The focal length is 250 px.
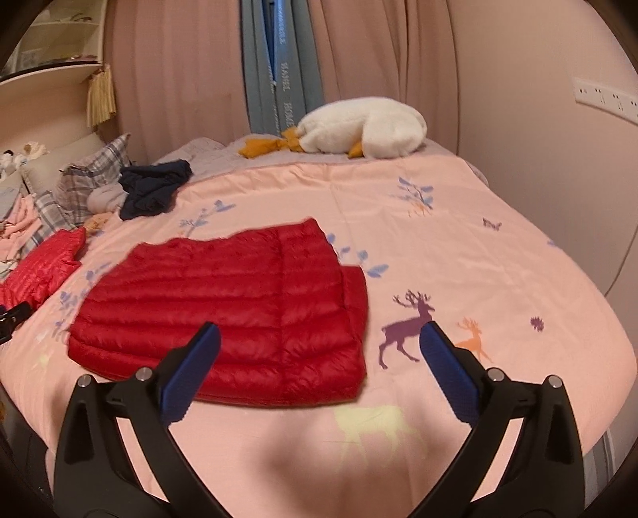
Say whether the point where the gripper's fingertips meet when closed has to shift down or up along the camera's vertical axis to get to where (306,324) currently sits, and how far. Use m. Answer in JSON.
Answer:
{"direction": "down", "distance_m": 0.033}

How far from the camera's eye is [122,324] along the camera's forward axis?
21.8 centimetres

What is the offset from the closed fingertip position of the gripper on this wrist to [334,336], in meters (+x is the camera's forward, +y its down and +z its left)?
(0.092, 0.041, -0.013)

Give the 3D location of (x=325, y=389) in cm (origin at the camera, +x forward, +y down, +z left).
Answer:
(19.5, 12.1, -0.6)

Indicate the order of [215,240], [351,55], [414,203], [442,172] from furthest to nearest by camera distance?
[351,55], [442,172], [414,203], [215,240]

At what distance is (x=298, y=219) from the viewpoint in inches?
22.16

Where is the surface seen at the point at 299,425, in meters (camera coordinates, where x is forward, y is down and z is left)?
(0.193, 0.166, 0.019)

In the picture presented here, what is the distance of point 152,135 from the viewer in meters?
1.264

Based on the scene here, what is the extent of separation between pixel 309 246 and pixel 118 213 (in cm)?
91.3

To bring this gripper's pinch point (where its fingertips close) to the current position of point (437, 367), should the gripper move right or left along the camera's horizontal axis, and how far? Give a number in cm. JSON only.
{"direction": "right", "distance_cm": 5.1}

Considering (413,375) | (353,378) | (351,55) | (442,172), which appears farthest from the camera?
(351,55)

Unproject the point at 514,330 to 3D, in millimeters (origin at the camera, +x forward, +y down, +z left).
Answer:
(239, 104, -262)

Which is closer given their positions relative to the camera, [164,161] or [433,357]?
[433,357]

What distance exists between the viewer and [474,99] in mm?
1009

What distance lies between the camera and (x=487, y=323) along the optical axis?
261 millimetres

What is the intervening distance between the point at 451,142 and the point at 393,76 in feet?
1.887

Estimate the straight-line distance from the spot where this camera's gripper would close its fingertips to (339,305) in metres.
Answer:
0.120

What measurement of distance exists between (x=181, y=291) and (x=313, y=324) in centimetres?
15.5

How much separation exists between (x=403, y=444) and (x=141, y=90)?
2030 millimetres

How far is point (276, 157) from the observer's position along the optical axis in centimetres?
83.0

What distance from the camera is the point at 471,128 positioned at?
3.726ft

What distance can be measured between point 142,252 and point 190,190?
449mm

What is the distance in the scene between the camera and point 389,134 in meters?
0.739

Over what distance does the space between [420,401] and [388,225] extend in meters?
0.365

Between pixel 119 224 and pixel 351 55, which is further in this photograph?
pixel 351 55

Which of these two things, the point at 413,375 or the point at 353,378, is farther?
the point at 413,375

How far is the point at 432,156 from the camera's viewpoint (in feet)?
2.408
